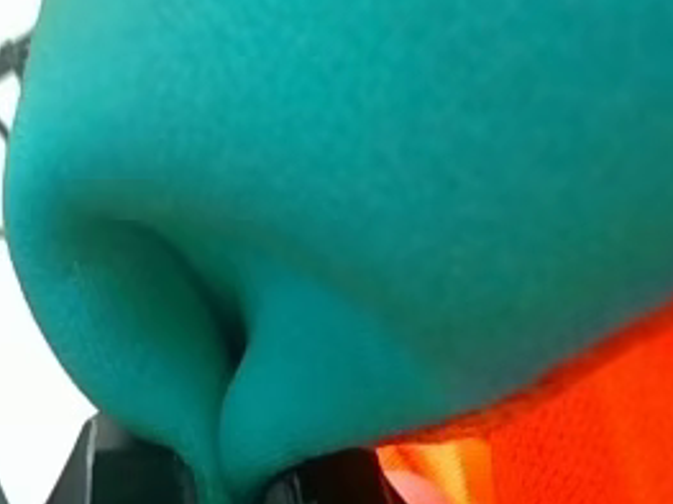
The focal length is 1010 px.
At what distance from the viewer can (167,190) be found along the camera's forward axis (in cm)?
6.5

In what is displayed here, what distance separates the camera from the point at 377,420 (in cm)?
7.1

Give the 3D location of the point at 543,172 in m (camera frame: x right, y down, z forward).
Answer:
(0.011, -0.004, 0.059)

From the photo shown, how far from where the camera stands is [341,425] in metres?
0.07

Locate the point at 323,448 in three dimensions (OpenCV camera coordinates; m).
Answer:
(-0.001, 0.014, 0.073)

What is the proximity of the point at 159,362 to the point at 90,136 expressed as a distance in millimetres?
17

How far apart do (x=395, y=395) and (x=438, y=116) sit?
2.1cm

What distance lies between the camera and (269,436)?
0.07m

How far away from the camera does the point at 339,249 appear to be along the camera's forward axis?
63mm

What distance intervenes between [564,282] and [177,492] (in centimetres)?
2.9

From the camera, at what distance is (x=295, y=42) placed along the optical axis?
0.193 ft

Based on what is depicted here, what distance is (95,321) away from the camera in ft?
0.23

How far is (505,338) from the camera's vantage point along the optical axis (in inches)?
2.55

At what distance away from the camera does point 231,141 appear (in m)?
0.06

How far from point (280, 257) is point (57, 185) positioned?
0.64 inches

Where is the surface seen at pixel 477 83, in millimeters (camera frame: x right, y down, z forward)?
(7, -9, 58)
